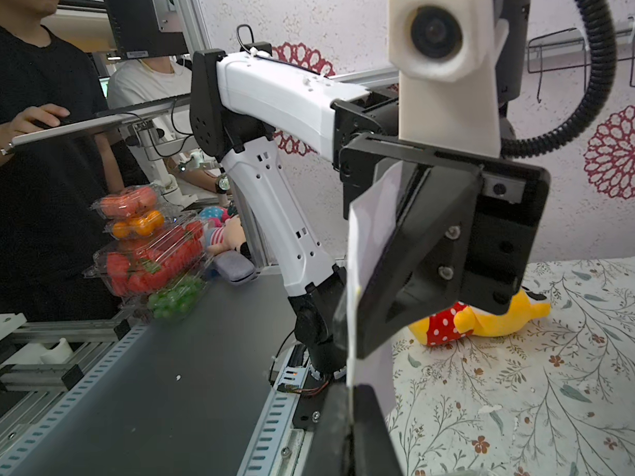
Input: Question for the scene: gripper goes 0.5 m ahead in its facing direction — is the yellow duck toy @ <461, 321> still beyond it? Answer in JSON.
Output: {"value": false}
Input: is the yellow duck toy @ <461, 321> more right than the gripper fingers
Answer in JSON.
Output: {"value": true}
